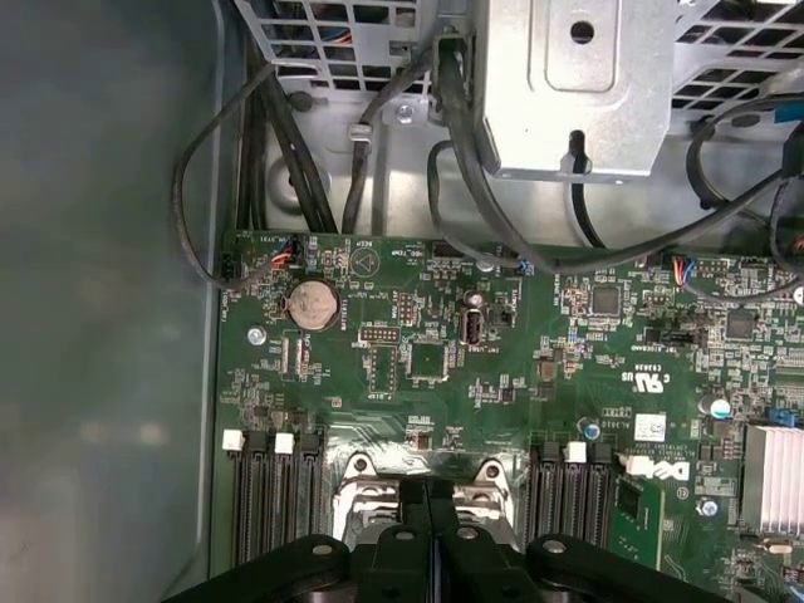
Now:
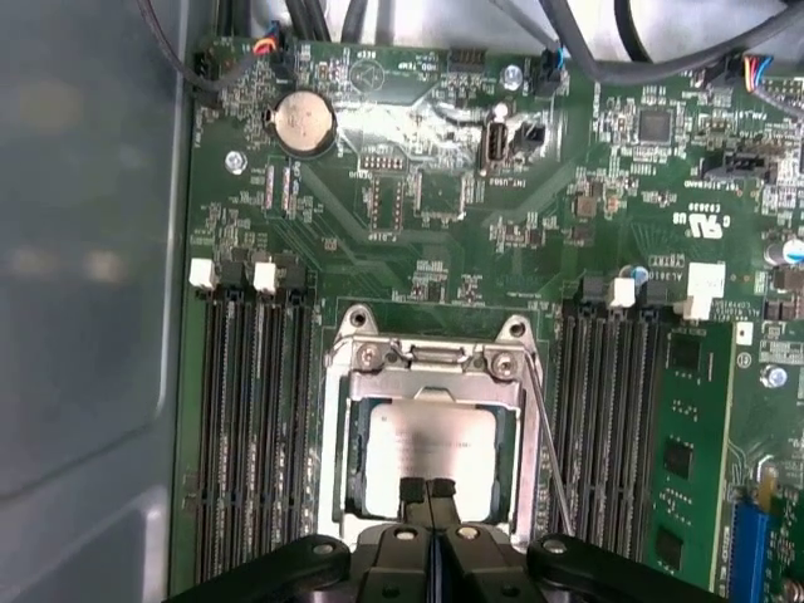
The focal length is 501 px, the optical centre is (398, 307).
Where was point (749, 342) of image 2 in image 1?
[686, 478]
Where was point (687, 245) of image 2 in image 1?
[634, 399]
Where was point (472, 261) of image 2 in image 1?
[455, 416]
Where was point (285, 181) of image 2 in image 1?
[298, 350]
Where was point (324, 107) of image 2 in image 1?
[330, 294]
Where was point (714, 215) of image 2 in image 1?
[656, 373]
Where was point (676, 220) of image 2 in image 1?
[624, 378]
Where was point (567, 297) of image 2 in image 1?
[534, 443]
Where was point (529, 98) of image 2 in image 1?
[501, 278]
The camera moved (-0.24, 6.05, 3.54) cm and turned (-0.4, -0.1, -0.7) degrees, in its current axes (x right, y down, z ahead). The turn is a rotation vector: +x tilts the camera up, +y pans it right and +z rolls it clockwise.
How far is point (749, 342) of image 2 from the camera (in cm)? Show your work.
Match in image 1: (686, 478)
Lens distortion: small
Corrected for the turn = (686, 478) rotated by (0.4, 0.1, 0.7) degrees = (684, 478)
Shift in y = 478 - 342 = 136 px
Pixels from centre = 478 - 307 = 171 px
Depth = (focal length × move down - pixels from centre × move ahead) / shift = (501 × 6.05 - 171 × 3.54) / 136 = (3031.05 - 605.34) / 136 = 2425.71 / 136 = 17.8 cm
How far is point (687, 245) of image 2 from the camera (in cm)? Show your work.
Match in image 1: (634, 399)
Lens distortion: small
Corrected for the turn = (634, 399) rotated by (0.4, 0.1, 0.7) degrees = (634, 398)
Shift in y = 398 - 245 = 153 px
Pixels from centre = 398 - 307 = 91 px
Depth = (focal length × move down - pixels from centre × move ahead) / shift = (501 × 6.05 - 91 × 3.54) / 153 = (3031.05 - 322.14) / 153 = 2708.91 / 153 = 17.7 cm
